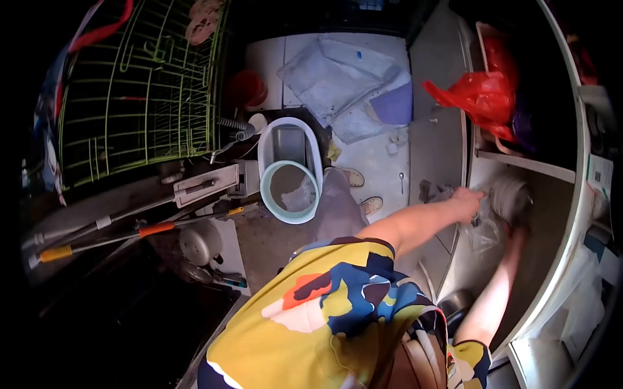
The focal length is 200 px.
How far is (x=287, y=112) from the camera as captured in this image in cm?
111.8

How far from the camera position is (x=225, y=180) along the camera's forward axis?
2.993ft

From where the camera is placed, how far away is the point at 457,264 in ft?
1.702

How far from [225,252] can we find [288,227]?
558 millimetres

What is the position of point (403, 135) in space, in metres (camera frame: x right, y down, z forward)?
(0.454, -0.380, 1.010)

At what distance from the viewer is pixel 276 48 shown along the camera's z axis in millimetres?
1003

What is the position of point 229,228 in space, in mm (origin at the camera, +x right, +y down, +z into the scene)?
(-664, 181, 1308)

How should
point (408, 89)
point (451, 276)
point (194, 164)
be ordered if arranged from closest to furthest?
point (451, 276), point (194, 164), point (408, 89)

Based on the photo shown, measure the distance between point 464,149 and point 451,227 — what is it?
0.252 meters

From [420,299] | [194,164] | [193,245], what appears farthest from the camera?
[193,245]

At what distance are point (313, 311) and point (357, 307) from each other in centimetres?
4.6

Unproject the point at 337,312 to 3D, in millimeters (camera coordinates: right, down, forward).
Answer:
(13, 93, 151)

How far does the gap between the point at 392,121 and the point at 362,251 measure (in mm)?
1038

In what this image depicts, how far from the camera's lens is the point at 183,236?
3.850 ft

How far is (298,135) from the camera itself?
104.4 cm

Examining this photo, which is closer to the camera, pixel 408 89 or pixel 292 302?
pixel 292 302

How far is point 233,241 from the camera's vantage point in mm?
1332

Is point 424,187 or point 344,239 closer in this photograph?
point 344,239

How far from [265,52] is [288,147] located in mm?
734

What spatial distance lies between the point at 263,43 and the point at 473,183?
1471mm

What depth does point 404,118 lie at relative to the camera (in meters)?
1.010

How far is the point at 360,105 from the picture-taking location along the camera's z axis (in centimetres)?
105.4
